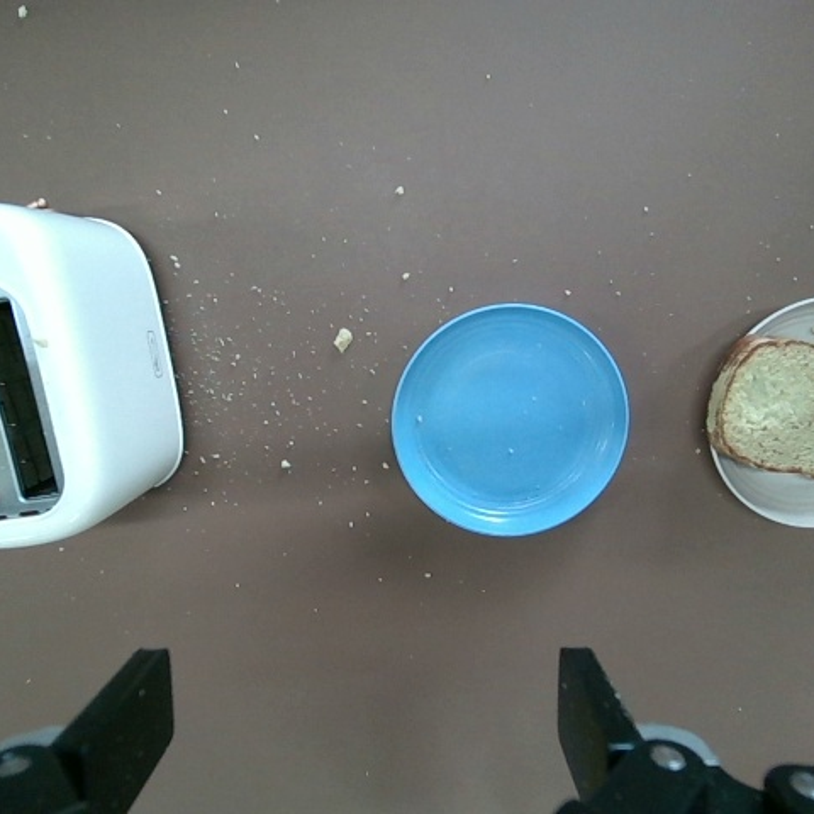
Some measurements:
Is the statement 'the white toaster is to the left of the gripper, as the camera sees it' true or false?
true

Swinging the camera to the left, is the white toaster lost from view later or earlier than the middle of the current shot?
later

